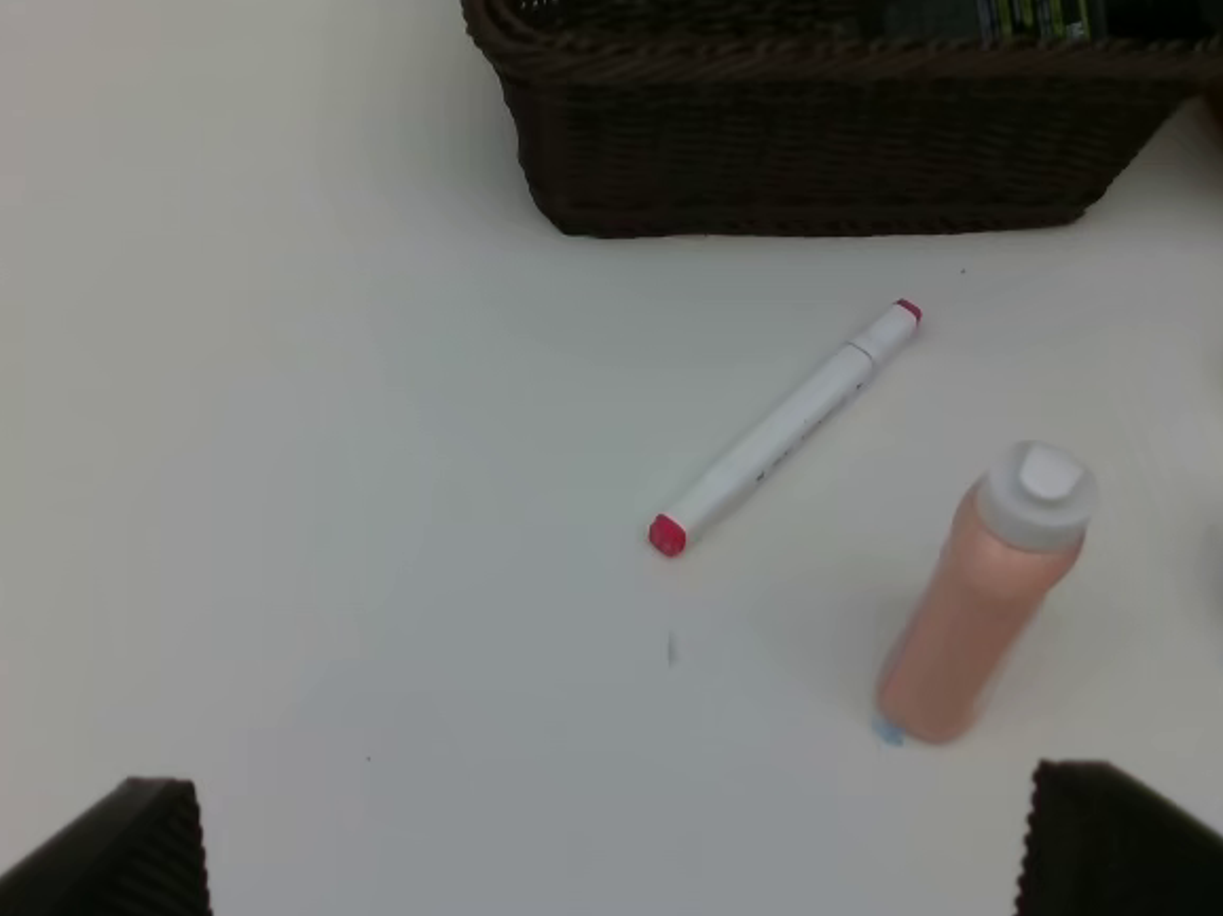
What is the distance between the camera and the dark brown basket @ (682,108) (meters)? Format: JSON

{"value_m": 0.443}

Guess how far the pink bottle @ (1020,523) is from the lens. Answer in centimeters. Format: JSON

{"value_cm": 33.0}

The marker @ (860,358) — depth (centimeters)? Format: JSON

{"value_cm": 48.1}

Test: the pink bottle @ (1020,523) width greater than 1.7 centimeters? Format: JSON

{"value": true}

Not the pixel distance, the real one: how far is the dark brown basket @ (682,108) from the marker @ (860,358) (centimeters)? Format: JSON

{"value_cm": 11.4}

